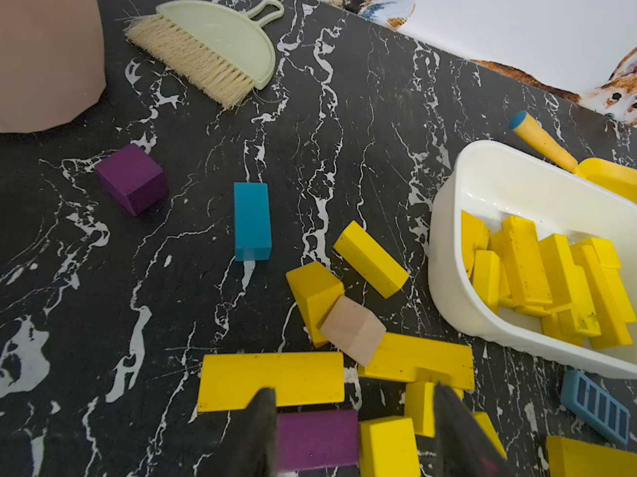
Sideways distance, fingertips to the yellow bar at column 306, row 375?
Left: 3.3 centimetres.
How far must you still advance to be level with the yellow cube at column 388, row 440?
6.0 centimetres.
In image terms, is the yellow cube at column 388, row 440 left of the end effector?
No.
how far do my fingers have to go to hit the purple block at column 129, row 172, each way
Left: 15.1 centimetres, up: 1.3 centimetres and forward: 14.7 centimetres.
If we only count the gripper's forward direction, how far is the yellow bar at column 306, row 375 from the fingertips?
8.7 centimetres.
